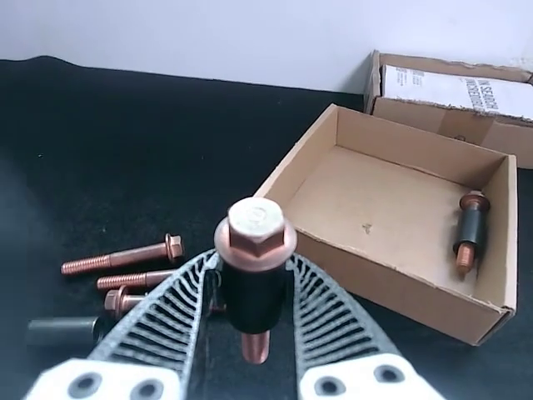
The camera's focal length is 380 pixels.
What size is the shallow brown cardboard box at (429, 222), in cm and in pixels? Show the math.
Real span ≈ 15.6 cm
Edge pixels: (283, 159), (515, 260)
Apparent span = √((515 − 283)² + (260 − 159)²) = 253 px
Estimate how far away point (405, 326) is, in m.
0.234
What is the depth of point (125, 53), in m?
0.450
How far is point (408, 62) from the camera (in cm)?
40.4
